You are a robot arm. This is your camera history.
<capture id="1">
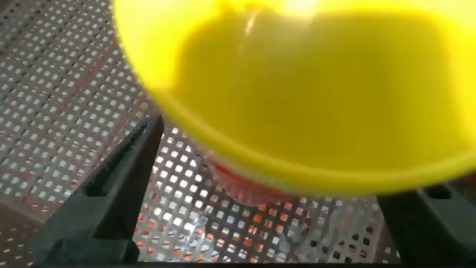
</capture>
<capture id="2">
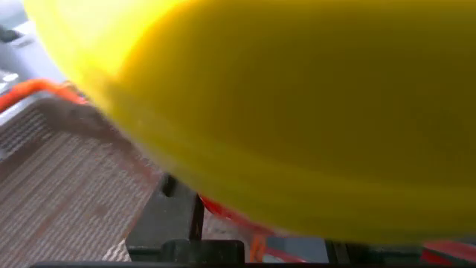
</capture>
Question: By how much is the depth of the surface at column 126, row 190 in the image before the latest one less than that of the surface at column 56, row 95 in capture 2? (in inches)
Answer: 17.1 in

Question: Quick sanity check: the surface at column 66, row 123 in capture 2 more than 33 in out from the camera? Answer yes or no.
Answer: No

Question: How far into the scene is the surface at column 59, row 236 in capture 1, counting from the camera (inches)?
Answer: 2.7 in

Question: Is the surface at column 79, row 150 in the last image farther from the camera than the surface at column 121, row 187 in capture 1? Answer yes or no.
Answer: Yes

